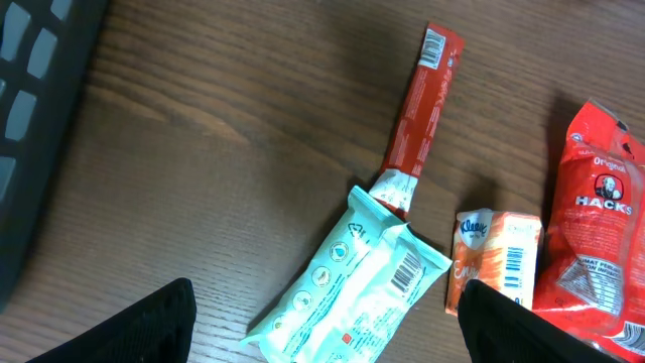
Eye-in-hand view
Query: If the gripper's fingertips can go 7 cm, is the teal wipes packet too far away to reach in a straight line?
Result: Yep.
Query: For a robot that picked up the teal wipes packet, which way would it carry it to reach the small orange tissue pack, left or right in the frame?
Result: Right.
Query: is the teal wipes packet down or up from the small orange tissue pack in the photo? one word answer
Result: Down.
